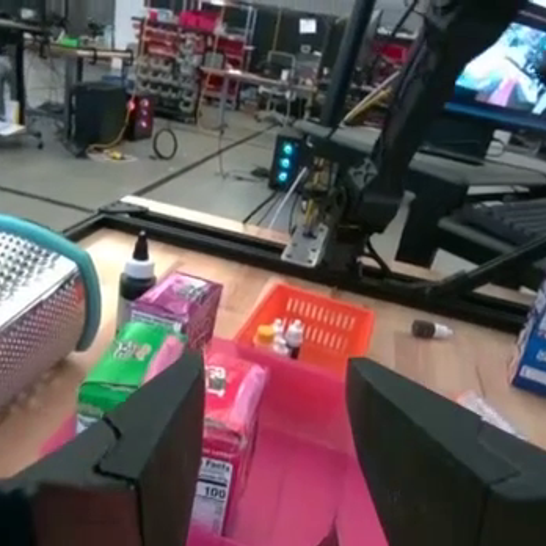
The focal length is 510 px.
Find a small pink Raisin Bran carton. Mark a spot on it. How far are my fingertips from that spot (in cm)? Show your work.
Where the fingertips would meet: pixel (277, 376), depth ≈ 11.0 cm
Small pink Raisin Bran carton: pixel (234, 375), depth ≈ 27.7 cm
Ahead = object depth − fingertip depth = 27.7 − 11.0 = 16.7 cm
Right of the fingertips ≈ -0.8 cm
Down from the fingertips ≈ 2.9 cm
Straight-line distance = √(ahead² + right² + down²) = √(16.7² + (-0.8)² + 2.9²) = 17.0 cm
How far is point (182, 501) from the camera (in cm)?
8.3
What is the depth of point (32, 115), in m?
4.932
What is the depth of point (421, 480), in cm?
7.4
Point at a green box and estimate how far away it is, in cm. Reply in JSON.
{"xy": [148, 345], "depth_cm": 28.9}
